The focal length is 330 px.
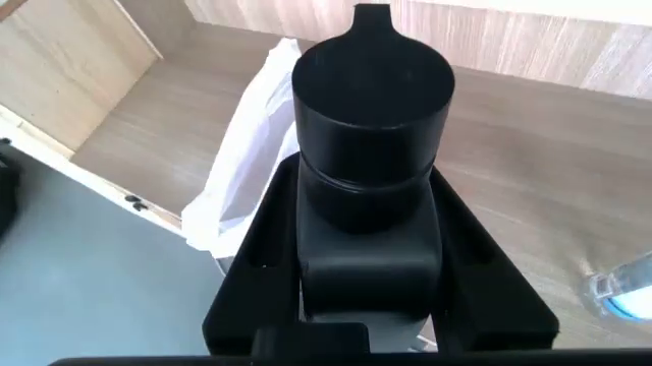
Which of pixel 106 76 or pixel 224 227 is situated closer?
pixel 224 227

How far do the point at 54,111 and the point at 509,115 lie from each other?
86.2cm

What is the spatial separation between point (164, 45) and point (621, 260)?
95.9cm

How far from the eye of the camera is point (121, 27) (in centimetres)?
72.2

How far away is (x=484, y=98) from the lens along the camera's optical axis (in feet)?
1.796

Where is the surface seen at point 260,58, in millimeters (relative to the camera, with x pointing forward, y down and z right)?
(704, -263, -140)

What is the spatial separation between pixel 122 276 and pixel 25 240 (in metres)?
0.576

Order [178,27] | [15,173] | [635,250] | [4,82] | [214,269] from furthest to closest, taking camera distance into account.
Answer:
1. [15,173]
2. [214,269]
3. [178,27]
4. [4,82]
5. [635,250]

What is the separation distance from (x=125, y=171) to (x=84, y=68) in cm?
25.5

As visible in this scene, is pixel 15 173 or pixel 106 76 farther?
pixel 15 173

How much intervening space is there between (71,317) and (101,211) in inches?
16.84

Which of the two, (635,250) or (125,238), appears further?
(125,238)

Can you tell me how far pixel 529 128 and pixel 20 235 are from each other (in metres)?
1.956

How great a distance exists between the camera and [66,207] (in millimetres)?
1478

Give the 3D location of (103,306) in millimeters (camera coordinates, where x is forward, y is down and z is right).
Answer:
(1229, 465, -832)

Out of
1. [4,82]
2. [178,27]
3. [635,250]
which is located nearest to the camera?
[635,250]

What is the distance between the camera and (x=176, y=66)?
0.755 m

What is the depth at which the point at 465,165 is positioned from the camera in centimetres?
51.0

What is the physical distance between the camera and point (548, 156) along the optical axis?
487 millimetres

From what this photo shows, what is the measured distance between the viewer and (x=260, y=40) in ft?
2.386

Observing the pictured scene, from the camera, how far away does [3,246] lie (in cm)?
145.8

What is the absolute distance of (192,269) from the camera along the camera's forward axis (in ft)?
3.996

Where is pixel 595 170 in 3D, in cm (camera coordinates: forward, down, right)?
(46.6, -1.7, 37.9)
